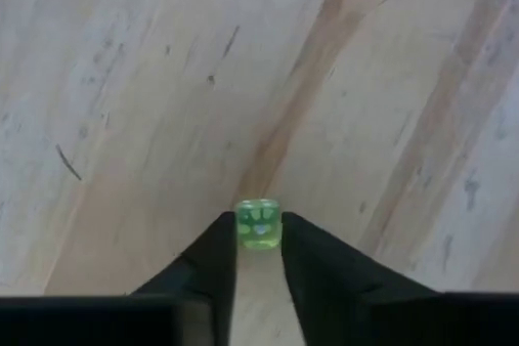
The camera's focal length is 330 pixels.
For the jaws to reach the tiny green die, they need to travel 0 mm left, 2 mm up and 2 mm back.
